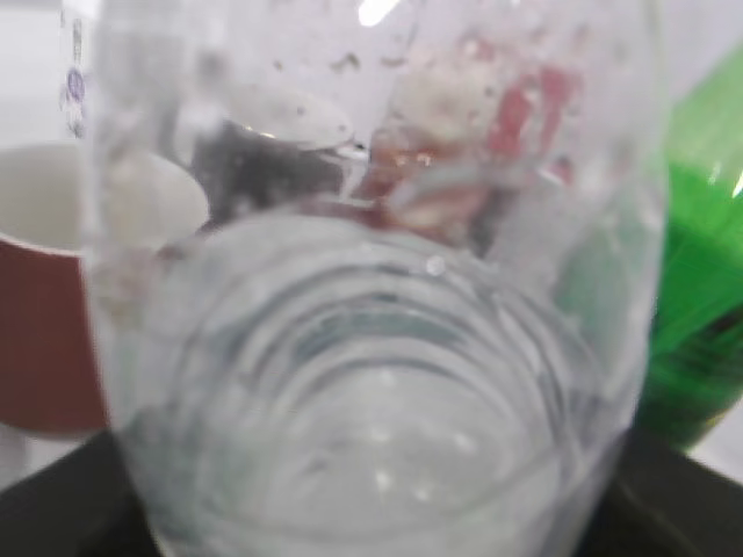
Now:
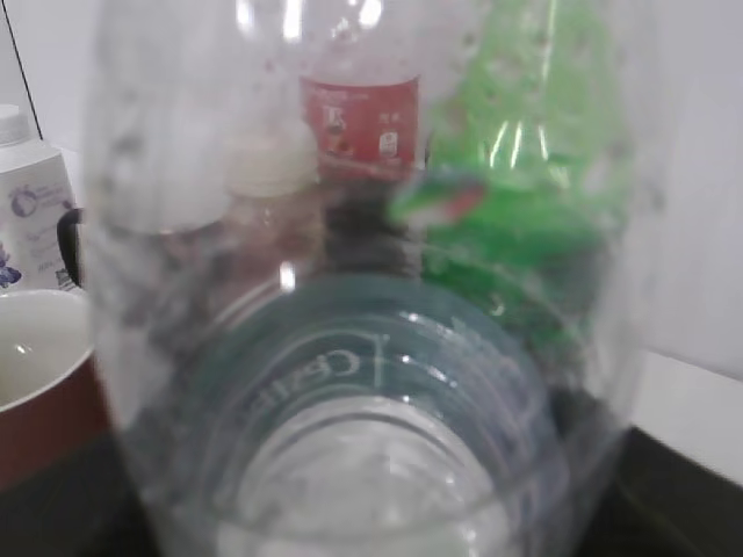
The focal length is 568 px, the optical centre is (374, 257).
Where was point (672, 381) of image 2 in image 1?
hidden
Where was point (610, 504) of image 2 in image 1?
on the gripper
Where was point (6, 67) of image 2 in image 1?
out of view
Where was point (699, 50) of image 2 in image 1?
out of view
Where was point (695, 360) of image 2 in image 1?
hidden
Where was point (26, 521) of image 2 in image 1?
on the gripper
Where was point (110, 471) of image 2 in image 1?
on the gripper
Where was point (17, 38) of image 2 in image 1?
out of view
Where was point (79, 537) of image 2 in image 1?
on the gripper
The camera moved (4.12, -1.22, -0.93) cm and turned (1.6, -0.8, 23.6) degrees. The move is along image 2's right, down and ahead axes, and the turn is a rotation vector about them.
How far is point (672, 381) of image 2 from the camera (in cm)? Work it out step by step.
Match in image 1: hidden, so can't triangulate
Depth ≈ 31.7 cm
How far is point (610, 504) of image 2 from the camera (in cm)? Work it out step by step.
Match in image 1: it moves with the camera, so can't triangulate
Depth ≈ 6.3 cm
